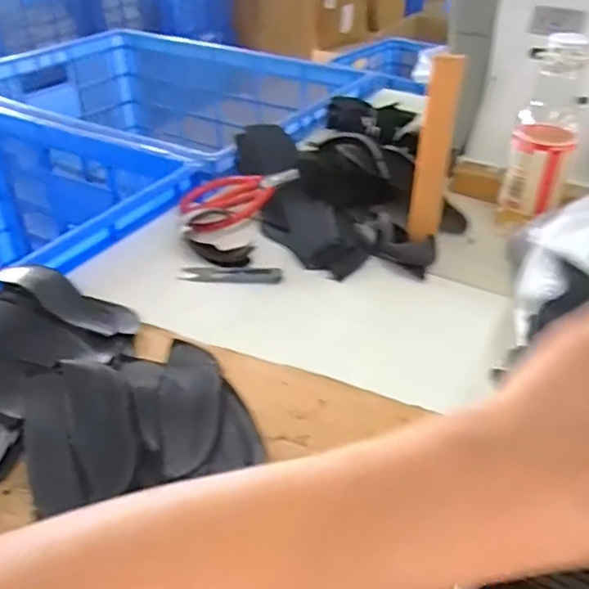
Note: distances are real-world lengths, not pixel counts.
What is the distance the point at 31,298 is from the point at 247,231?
0.802ft

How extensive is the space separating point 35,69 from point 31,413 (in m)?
1.037

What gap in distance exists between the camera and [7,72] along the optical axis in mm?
1201

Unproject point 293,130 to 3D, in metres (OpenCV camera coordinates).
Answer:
(-0.002, -0.249, 0.929)

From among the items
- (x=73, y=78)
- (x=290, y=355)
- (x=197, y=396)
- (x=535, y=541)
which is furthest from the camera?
(x=73, y=78)

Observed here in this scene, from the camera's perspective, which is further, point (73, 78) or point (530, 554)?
point (73, 78)

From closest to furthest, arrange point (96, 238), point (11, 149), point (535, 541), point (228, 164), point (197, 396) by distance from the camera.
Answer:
1. point (535, 541)
2. point (197, 396)
3. point (96, 238)
4. point (228, 164)
5. point (11, 149)

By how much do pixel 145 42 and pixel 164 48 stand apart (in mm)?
55

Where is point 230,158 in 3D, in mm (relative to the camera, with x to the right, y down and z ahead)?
(-86, -183, 822)

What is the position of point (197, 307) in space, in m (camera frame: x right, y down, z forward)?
(-0.092, 0.012, 0.583)

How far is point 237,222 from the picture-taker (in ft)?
2.235

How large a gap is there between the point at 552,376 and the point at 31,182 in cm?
109.1

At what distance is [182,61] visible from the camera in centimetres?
148.7

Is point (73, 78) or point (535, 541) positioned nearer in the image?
point (535, 541)

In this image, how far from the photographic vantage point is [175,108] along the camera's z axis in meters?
1.534

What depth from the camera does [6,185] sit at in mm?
1074

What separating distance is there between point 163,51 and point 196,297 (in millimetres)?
1050

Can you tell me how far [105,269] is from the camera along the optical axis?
631mm

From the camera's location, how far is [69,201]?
1.168m

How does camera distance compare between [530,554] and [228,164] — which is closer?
[530,554]

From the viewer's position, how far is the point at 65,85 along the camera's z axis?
1330 mm

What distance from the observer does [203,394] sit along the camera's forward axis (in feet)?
1.534

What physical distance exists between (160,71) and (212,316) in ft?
3.561
